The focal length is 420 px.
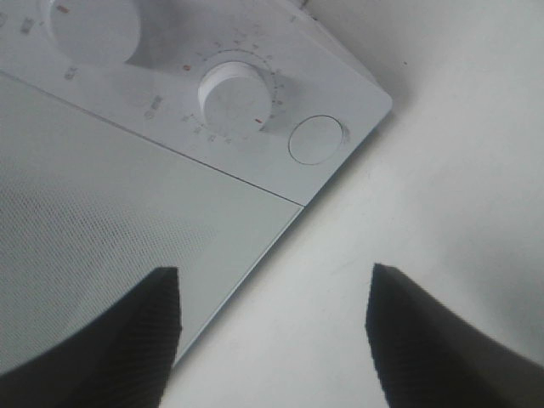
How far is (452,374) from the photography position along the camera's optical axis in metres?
0.072

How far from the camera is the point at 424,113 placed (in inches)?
10.31

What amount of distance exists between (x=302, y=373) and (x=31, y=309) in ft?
0.606

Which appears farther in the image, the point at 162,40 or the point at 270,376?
the point at 270,376

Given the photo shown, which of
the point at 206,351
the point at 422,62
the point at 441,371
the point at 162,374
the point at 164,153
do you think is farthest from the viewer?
the point at 206,351

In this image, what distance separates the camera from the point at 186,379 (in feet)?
1.249

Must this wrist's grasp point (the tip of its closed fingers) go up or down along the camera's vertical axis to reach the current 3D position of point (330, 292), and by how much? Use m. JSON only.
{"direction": "down", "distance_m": 0.036}

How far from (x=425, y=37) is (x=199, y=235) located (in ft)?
0.667

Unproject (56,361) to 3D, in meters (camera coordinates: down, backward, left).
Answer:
(0.029, -0.072, 0.036)

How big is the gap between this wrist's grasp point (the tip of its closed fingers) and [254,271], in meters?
0.235

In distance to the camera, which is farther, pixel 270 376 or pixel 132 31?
pixel 270 376

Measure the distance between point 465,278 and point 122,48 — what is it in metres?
0.189

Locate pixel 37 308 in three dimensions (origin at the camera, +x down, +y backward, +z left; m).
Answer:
(0.082, -0.289, 0.158)

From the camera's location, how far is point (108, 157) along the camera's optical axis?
23.8cm

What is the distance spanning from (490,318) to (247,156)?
0.496 feet

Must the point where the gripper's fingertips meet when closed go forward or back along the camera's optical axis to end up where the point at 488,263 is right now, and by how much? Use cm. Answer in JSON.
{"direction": "forward", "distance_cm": 7.5}

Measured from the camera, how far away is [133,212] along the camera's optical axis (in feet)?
0.869

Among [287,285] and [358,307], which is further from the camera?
[287,285]

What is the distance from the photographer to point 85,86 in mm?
211

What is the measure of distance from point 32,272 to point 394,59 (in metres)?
0.282

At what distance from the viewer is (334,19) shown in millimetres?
398

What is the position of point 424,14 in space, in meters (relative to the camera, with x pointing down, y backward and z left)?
(-0.120, -0.298, -0.106)

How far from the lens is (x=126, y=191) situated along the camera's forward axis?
0.254 m

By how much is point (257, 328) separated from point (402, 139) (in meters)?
0.174

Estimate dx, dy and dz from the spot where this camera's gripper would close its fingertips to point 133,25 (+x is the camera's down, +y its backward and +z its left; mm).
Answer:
(-102, -65, 60)

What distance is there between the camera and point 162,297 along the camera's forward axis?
102 millimetres

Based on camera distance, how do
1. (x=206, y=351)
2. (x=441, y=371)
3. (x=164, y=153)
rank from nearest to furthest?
(x=441, y=371)
(x=164, y=153)
(x=206, y=351)
